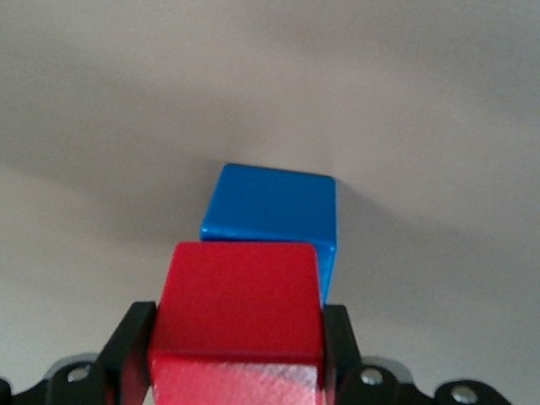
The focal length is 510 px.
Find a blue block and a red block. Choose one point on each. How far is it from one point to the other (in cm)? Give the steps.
Blue block: pixel (260, 203), depth ≈ 20.0 cm
Red block: pixel (236, 338), depth ≈ 14.2 cm
Gap in the image plane ≈ 3.2 cm
Depth gap = 20.0 - 14.2 = 5.8 cm
Total distance = √(gap in the image plane² + depth gap²) = √(3.2² + 5.8²) = 6.6 cm
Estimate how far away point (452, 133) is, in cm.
20.6
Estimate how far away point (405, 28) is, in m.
0.189
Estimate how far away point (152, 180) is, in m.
0.230
